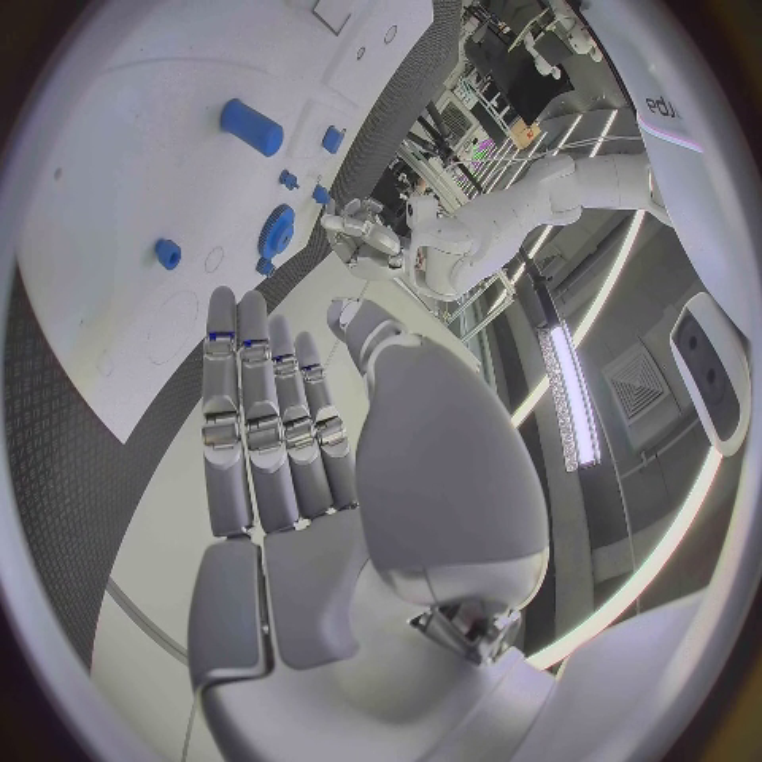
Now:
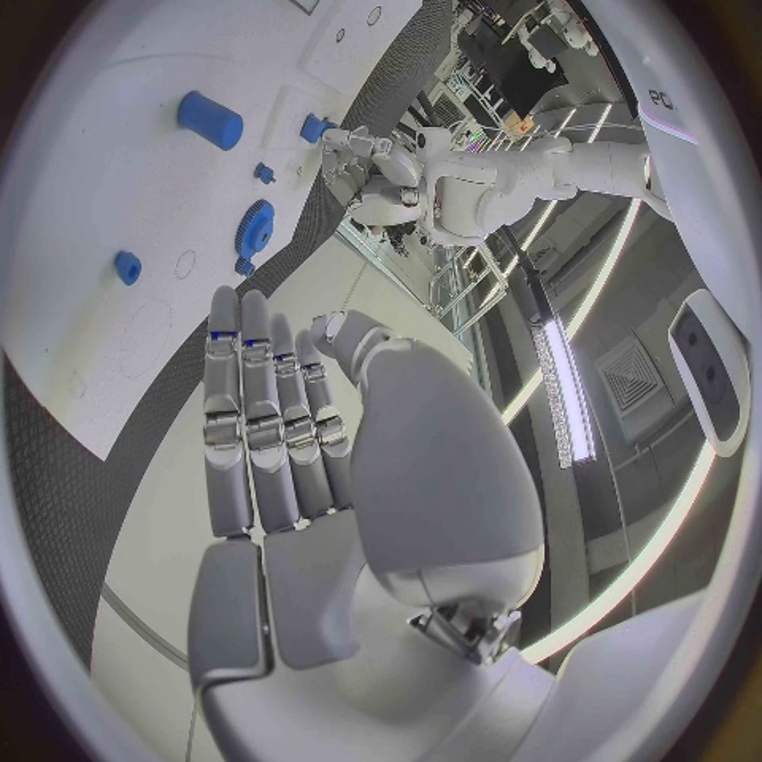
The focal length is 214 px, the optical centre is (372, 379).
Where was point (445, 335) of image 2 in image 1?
[452, 339]
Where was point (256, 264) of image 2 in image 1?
[276, 264]
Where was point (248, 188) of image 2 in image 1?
[273, 192]
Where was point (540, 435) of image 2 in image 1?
[546, 443]
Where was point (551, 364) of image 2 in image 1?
[557, 369]
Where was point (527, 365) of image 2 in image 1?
[534, 372]
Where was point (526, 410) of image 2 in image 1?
[532, 416]
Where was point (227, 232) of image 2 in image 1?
[253, 232]
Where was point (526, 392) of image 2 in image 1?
[532, 399]
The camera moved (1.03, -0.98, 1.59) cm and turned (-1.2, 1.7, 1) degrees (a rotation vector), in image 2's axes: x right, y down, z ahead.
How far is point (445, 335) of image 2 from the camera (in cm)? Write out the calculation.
Same point in image 1: (452, 339)
Lens distortion: too large to triangulate
Estimated depth ~ 134.5 cm
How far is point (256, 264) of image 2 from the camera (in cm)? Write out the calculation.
Same point in image 1: (276, 264)
Lens distortion: too large to triangulate
Estimated depth ~ 30.0 cm
